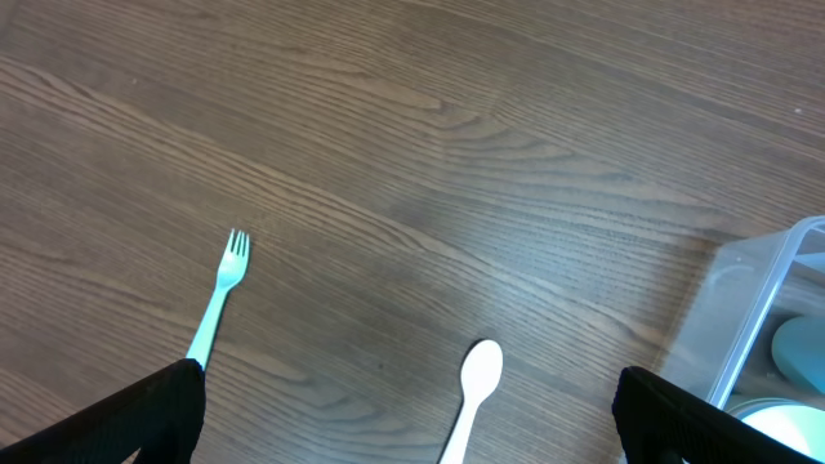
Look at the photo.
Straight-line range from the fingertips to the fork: 33.8 cm.
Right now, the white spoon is 28.6 cm from the gripper tips.
